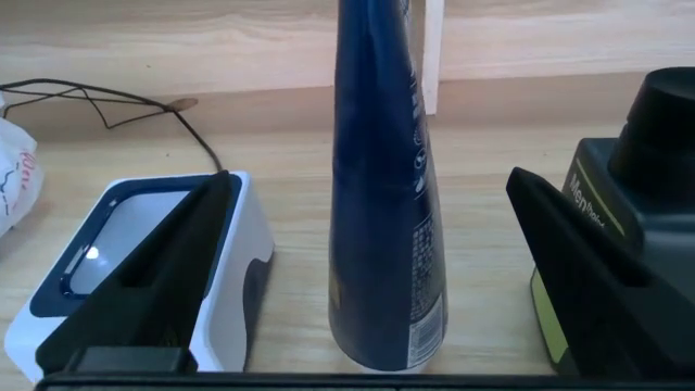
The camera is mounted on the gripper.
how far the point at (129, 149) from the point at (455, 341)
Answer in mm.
It's about 392 millimeters.
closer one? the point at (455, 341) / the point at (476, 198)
The point at (455, 341) sits closer.
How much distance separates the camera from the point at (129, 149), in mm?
About 400 millimeters from the camera.
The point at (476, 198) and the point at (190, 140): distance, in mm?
I get 310 millimeters.
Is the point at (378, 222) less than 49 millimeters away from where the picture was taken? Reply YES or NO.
NO
